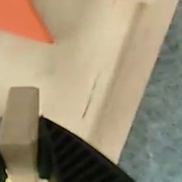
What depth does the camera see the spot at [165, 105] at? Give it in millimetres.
Around 158mm.
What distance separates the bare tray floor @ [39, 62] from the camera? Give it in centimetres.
Roughly 15.0cm from the viewpoint.
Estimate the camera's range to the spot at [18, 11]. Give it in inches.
Somewhere near 5.4in.
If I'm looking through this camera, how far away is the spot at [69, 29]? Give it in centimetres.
That's 14.8cm.
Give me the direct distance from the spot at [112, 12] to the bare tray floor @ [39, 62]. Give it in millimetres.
Somewhere around 33mm.
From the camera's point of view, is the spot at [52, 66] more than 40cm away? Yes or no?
no
